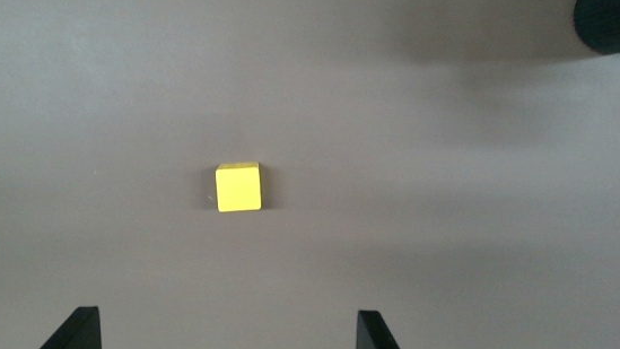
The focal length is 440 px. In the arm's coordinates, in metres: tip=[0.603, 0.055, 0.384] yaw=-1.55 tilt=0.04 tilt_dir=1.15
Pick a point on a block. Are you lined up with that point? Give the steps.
Block: at (237, 186)
Going straight down, the gripper lands at: (261, 185)
Offset right in the picture ~ -0.027 m
Offset up in the picture ~ -0.001 m
Picture right, in the arm's axes = (cos(yaw), sin(yaw)) = (cos(-1.55), sin(-1.55)) = (0.021, -1.000)
Picture up, in the arm's axes = (-sin(yaw), cos(yaw)) = (1.000, 0.021)
Move = offset right * picture right + offset up * picture up = -0.027 * (0.021, -1.000) + (-0.001) * (1.000, 0.021) = (-0.002, 0.027) m
New position = tip + move = (0.603, 0.055) + (-0.002, 0.027) = (0.601, 0.082) m
Length of the move = sqrt((-0.002)**2 + 0.027**2) = 0.027 m
Lined up (within 0.02 m)? 0.027 >= 0.02, so no
